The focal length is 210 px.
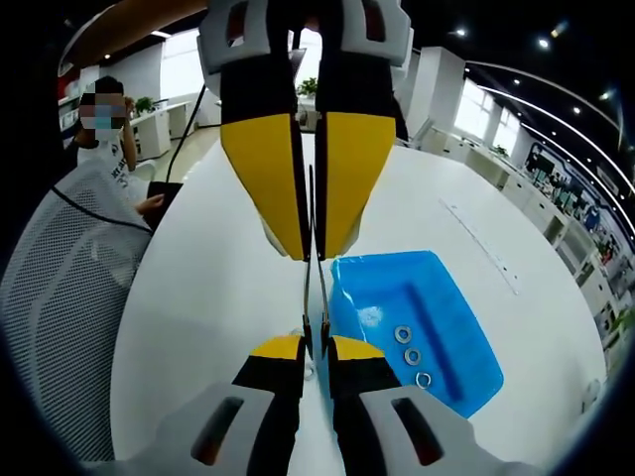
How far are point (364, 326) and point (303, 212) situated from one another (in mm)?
159

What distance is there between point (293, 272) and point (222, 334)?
10.3cm

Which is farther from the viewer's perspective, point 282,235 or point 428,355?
point 428,355

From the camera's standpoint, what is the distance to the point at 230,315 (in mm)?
181

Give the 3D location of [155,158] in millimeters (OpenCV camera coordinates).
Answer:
(-2550, -1315, 2340)

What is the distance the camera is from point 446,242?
0.32 m

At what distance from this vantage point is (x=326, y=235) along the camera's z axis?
68 millimetres

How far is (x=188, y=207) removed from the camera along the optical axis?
0.30 m

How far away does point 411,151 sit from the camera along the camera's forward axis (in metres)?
0.78

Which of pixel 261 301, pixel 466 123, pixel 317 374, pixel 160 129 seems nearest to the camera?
pixel 317 374

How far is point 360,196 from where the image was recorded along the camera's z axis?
2.44 inches

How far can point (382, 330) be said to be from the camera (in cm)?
18.6

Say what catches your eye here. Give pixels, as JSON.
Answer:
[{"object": "tweezers", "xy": [307, 290]}]

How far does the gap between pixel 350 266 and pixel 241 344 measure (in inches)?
4.77

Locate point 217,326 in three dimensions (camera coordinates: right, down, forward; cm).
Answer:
(-9.5, 7.9, 16.9)

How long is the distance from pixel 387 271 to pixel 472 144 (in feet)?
11.45

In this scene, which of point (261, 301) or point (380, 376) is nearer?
point (380, 376)

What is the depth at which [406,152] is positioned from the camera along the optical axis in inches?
28.96
